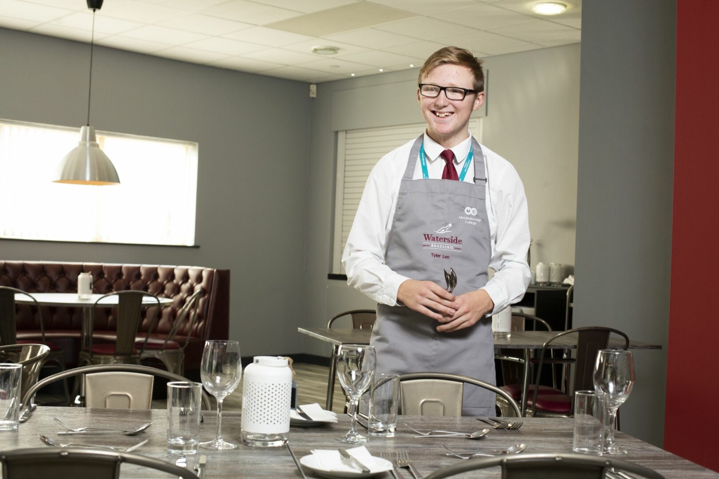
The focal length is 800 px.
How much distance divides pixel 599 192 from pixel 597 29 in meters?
0.94

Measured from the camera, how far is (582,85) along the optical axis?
4.63 meters

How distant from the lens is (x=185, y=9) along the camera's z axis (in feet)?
19.9

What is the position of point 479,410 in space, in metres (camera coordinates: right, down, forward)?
(0.33, 0.47, 2.20)

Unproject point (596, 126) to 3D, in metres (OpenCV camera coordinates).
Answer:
(1.35, -0.65, 4.54)

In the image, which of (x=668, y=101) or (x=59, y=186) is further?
(x=59, y=186)

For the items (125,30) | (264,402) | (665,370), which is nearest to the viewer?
(264,402)

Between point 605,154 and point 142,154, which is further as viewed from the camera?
point 142,154

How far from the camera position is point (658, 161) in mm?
4203

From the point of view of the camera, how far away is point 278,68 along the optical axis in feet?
26.4

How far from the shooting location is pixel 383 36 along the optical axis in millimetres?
6574

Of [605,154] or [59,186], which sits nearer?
[605,154]

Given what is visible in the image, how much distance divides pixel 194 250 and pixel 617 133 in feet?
15.3

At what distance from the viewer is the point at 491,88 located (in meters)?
7.06

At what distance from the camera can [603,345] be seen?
365cm

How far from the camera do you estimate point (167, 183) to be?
7.86 meters

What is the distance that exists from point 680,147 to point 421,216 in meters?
1.83

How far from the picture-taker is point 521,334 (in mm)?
4277

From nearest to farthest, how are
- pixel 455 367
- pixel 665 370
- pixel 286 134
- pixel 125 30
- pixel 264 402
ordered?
pixel 264 402, pixel 455 367, pixel 665 370, pixel 125 30, pixel 286 134

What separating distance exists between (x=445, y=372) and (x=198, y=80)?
6367 mm

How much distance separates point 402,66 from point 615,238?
3815 mm

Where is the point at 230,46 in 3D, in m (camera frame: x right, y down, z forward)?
(-1.16, -1.74, 7.14)

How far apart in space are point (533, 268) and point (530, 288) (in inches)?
22.0
